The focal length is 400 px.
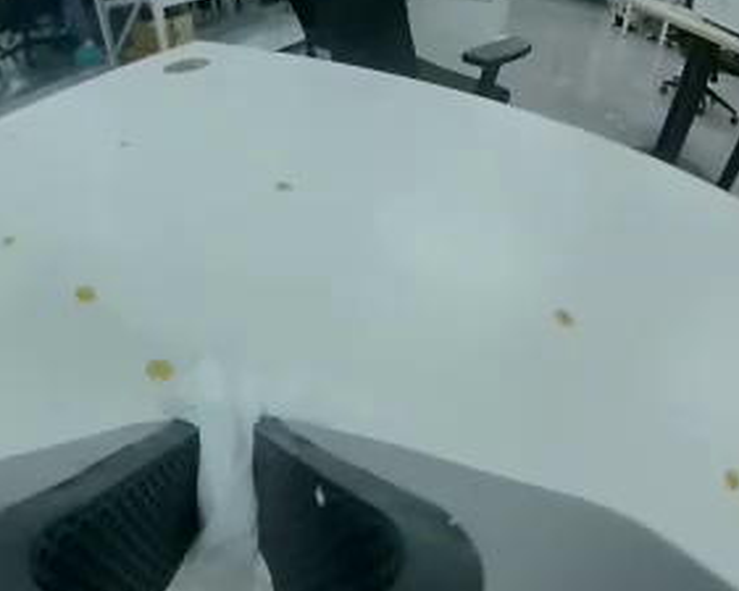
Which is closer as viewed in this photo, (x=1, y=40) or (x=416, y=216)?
(x=416, y=216)

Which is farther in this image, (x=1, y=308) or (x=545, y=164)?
(x=545, y=164)

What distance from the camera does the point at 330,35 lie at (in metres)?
0.86

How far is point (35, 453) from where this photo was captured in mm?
109

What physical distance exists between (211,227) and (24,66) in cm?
334.7

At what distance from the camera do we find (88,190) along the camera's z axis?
206 millimetres

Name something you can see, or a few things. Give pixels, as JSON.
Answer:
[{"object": "tissue", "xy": [211, 418]}]

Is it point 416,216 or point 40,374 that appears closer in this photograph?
point 40,374

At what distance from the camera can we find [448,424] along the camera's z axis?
147 millimetres

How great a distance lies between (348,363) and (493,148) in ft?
0.66

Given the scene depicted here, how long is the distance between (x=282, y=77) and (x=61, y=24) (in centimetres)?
332.5

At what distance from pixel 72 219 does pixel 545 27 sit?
206.34 inches

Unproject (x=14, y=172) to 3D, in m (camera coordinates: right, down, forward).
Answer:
(-0.268, -0.090, 0.213)

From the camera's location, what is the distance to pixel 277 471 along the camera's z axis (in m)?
0.10

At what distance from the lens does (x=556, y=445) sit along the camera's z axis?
14.6 centimetres

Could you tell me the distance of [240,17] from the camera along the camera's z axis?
2.93 metres

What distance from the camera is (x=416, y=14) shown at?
12.828ft

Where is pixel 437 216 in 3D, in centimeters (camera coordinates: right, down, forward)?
(3.8, -4.2, 22.3)
